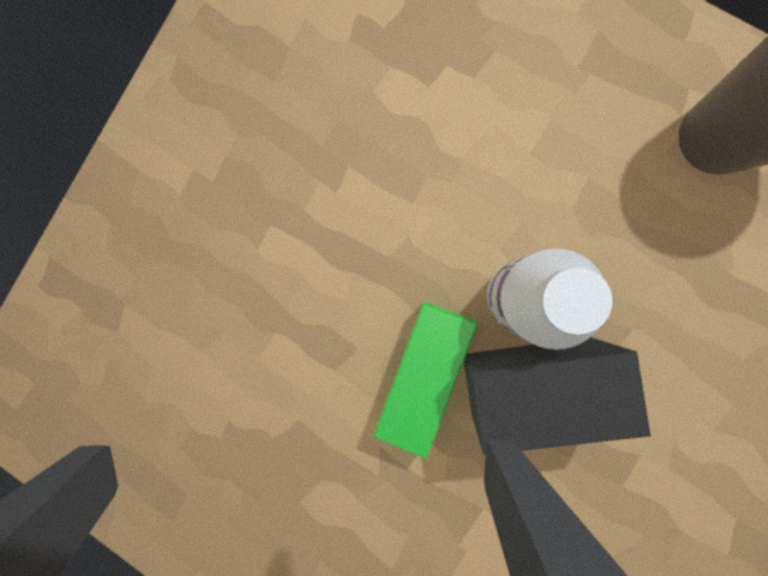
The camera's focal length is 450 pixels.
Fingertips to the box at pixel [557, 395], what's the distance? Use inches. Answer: 6.8 in.
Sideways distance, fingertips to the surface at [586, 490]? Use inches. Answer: Right: 6.6 in.
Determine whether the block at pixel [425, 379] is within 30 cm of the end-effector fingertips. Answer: Yes.
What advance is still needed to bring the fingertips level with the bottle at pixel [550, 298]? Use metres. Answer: 0.093 m.
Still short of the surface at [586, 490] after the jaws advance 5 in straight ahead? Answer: Yes.
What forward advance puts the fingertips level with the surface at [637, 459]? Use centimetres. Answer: 16.2 cm.
